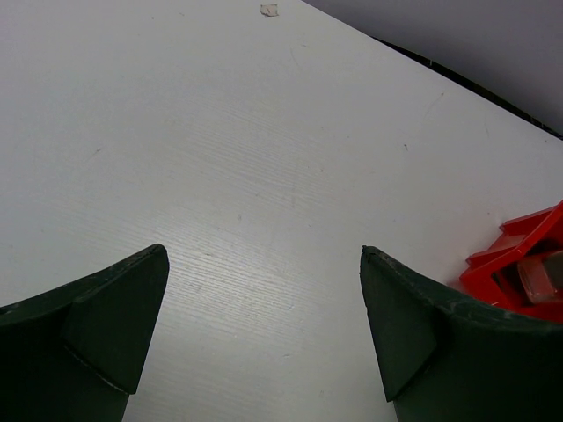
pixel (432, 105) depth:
20 inches
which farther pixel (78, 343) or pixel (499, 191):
pixel (499, 191)
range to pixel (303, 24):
19 inches
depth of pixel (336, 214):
16 inches
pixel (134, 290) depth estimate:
5 inches
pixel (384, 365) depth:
5 inches
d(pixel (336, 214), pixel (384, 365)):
11 inches
